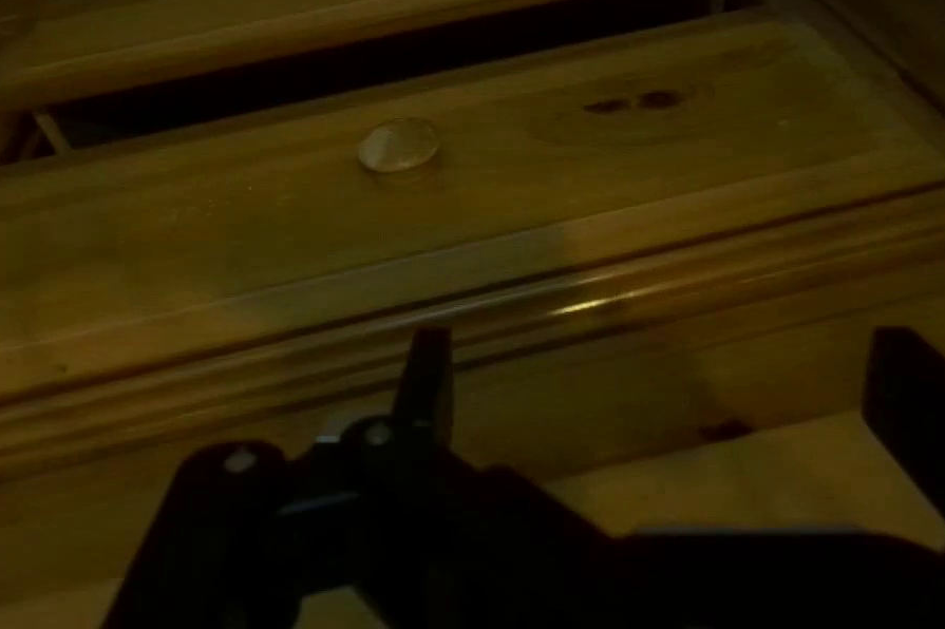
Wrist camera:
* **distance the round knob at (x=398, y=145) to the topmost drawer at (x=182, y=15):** 9 in
